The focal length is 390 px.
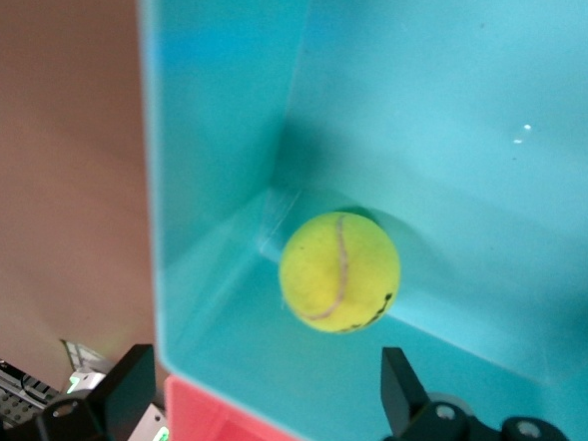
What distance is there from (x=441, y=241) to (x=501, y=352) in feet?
0.315

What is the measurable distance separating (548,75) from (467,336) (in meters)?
0.167

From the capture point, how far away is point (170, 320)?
0.646 ft

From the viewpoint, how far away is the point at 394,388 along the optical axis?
0.127 meters

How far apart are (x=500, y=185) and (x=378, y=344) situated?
12.6 cm

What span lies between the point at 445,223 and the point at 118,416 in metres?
0.172

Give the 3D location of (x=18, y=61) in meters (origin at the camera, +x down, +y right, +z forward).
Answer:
(-0.103, -0.179, 0.248)

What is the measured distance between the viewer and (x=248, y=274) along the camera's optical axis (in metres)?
0.262

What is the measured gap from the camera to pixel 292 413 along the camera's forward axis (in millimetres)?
212

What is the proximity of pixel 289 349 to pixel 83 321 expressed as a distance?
1.150 feet

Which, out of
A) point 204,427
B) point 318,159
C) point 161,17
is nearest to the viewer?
point 161,17

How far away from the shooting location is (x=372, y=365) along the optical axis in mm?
239

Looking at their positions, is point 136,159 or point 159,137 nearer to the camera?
point 159,137

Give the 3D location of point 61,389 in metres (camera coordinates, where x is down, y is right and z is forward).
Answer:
(0.311, -0.427, 0.710)

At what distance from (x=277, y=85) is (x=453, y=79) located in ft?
0.254

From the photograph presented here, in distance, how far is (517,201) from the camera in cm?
18.4

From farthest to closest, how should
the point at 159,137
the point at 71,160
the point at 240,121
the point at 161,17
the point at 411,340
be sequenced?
the point at 71,160 → the point at 411,340 → the point at 240,121 → the point at 159,137 → the point at 161,17

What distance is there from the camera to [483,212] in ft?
0.638

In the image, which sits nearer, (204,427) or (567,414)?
(567,414)

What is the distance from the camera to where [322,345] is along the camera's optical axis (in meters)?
0.242

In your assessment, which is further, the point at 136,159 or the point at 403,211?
the point at 136,159

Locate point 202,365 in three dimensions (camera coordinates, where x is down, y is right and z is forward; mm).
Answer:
(83, -52, 220)

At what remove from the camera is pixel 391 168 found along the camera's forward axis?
199 mm
